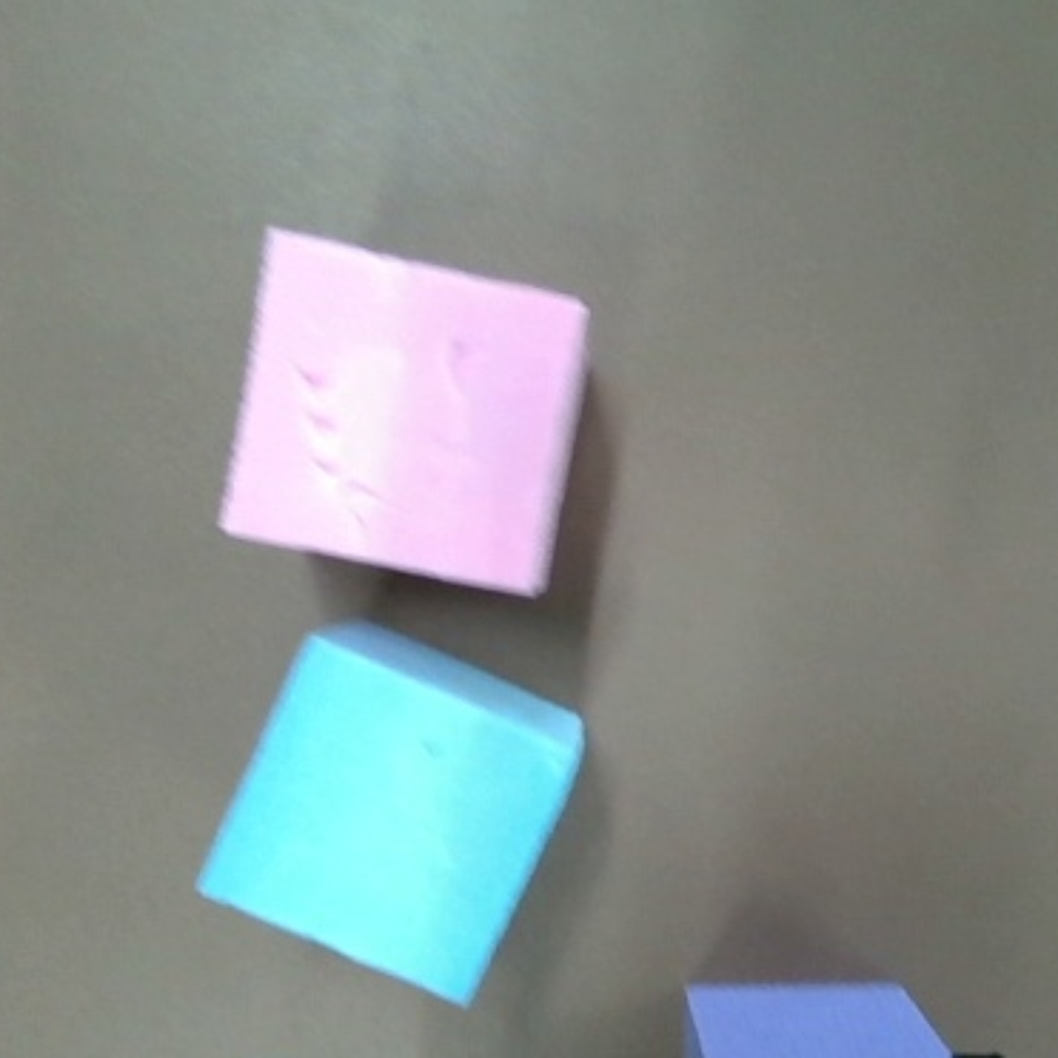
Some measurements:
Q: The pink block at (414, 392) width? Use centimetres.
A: 6.5 centimetres
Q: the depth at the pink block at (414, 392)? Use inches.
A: 8.7 inches
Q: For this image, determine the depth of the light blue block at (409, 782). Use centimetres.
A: 23.0 centimetres
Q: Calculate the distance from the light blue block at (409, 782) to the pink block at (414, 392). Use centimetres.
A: 8.0 centimetres
